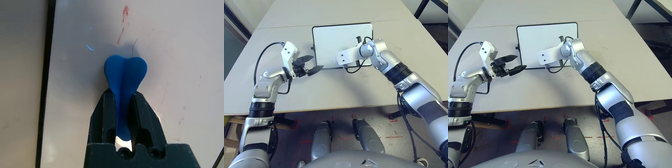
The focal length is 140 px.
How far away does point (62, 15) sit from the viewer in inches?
4.61

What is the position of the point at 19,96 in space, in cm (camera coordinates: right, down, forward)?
(-9.0, 1.3, 13.6)

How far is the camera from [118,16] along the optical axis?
0.411 ft

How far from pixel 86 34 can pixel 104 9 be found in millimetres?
26

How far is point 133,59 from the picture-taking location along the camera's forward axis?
0.367 feet

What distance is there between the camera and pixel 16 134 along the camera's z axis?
150 mm

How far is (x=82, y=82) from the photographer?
0.140m

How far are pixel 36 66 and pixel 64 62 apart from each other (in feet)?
0.085

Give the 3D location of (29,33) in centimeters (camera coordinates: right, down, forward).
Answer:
(-6.9, -4.3, 11.7)

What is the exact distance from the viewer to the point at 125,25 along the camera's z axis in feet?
0.423

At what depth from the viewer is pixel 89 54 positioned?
0.131 metres

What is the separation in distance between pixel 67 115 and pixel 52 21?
0.095 meters

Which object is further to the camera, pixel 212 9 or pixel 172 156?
pixel 212 9

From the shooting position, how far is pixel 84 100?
0.146m

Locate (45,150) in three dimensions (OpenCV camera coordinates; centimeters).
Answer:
(-7.7, 8.1, 16.4)

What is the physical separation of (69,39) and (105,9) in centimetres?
4.1

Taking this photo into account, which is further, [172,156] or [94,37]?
[94,37]

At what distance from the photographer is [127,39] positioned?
13.2 centimetres

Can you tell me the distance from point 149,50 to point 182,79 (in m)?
0.050

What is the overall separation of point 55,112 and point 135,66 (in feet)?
0.320
